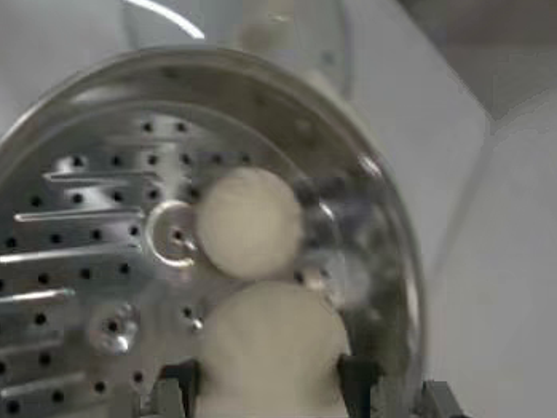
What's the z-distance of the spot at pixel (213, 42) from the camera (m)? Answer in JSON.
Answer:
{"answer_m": 0.575}
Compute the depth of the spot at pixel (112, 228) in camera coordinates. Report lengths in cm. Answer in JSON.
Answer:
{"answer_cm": 32.6}
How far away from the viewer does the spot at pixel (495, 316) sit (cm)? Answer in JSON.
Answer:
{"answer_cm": 58.5}
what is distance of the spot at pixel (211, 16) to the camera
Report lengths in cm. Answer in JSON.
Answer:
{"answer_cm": 57.9}
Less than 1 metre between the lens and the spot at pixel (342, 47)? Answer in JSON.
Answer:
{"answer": true}
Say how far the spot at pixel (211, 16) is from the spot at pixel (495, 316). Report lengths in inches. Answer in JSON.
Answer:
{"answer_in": 17.6}
